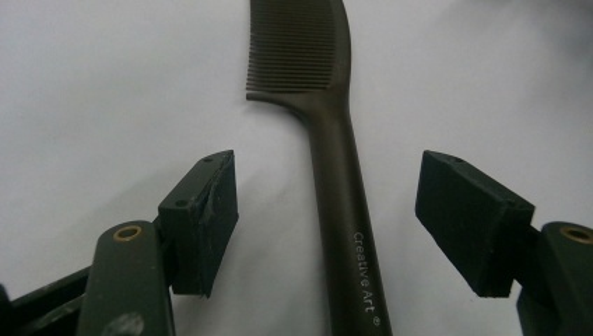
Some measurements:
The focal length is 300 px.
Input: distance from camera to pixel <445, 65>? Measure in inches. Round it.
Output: ~7 in
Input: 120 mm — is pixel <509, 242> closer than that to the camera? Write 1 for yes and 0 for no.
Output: 1
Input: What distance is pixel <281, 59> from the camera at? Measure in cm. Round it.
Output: ~14 cm
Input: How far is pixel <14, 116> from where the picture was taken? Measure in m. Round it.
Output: ~0.11 m
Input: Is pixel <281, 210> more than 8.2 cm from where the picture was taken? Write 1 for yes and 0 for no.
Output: 1
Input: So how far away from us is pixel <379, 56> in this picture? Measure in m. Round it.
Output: ~0.17 m
